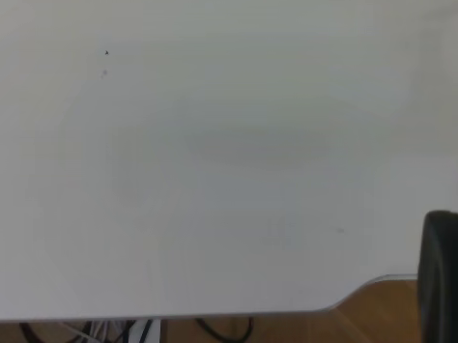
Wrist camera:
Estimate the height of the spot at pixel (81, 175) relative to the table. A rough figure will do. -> ~0.00 metres
